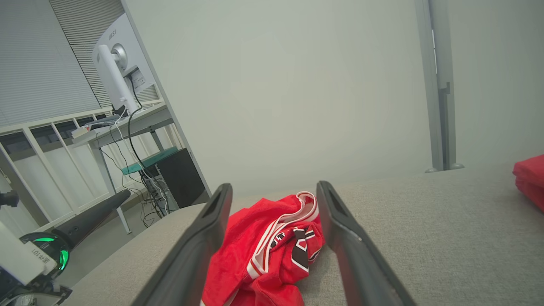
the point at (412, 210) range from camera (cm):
33.3
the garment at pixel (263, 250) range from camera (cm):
27.2
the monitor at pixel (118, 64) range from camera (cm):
109.1
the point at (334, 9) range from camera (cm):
60.3
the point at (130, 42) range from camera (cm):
100.2
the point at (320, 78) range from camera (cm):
69.4
